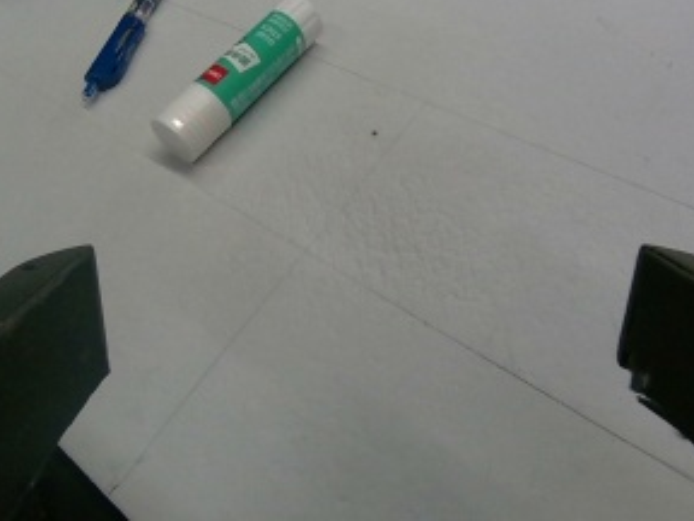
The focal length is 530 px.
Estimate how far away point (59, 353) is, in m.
0.078
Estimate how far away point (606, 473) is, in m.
0.154
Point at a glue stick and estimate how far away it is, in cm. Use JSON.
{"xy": [237, 78], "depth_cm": 23.4}
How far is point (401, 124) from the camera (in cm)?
23.6
